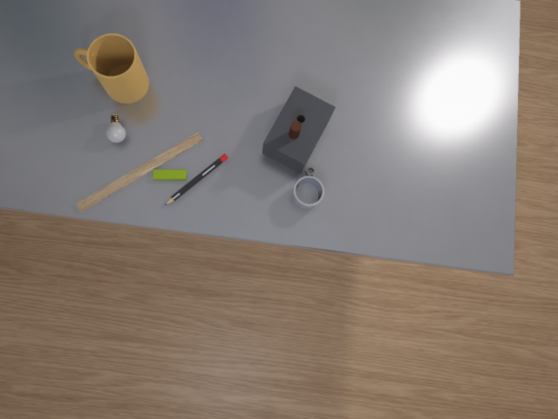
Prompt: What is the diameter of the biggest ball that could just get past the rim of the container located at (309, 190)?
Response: 2 inches

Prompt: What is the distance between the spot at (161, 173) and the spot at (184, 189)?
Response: 2 inches

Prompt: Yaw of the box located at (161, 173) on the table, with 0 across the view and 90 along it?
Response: 1°

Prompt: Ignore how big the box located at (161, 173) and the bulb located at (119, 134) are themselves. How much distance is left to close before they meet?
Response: 3 inches

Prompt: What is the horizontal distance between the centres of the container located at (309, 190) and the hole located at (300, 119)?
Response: 5 inches

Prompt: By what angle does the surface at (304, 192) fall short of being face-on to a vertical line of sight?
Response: 0°

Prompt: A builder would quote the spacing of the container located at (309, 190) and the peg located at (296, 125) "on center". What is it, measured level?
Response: 4 inches

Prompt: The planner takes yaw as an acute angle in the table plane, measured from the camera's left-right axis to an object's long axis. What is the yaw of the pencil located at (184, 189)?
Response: 41°

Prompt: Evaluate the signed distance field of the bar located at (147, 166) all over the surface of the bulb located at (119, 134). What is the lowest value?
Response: 2 inches

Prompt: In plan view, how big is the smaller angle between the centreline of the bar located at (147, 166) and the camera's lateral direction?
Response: 33°

